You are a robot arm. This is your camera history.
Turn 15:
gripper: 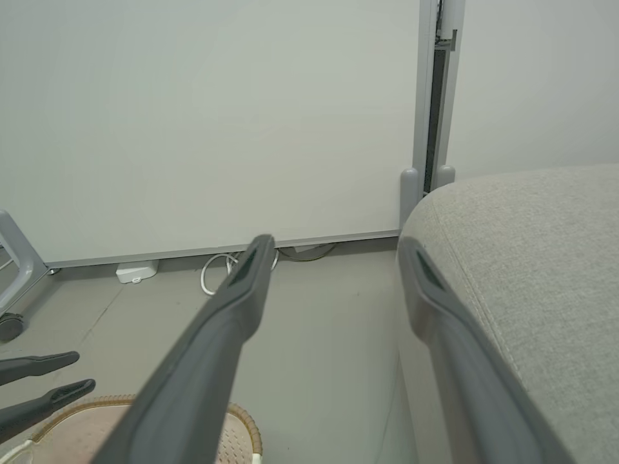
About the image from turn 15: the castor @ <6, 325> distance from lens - 74.6 cm
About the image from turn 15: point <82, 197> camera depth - 75.0 cm
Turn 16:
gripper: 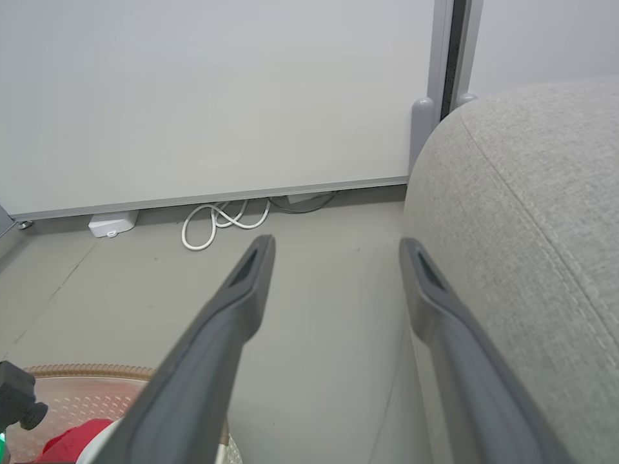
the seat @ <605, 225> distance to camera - 12.9 cm
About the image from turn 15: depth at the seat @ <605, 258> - 22.0 cm
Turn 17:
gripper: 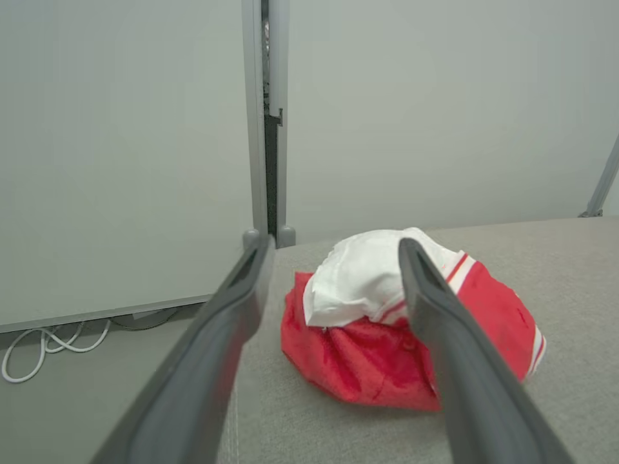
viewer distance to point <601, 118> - 82.3 cm
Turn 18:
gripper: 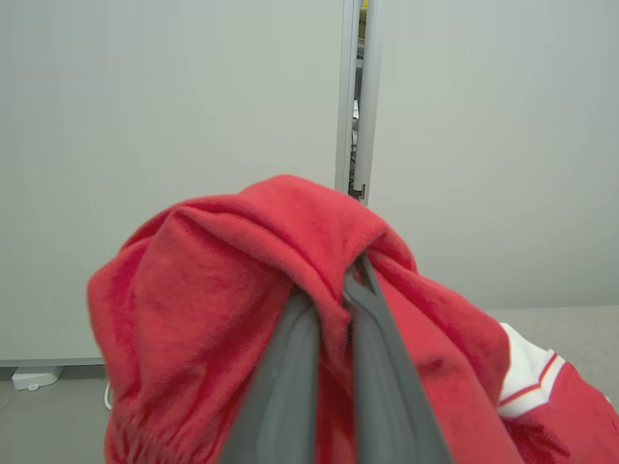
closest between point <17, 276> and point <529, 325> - point <529, 325>
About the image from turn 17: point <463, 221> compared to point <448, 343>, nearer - point <448, 343>
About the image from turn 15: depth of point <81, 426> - 42.4 cm
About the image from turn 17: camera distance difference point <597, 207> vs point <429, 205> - 16.8 cm
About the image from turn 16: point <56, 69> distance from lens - 55.3 cm
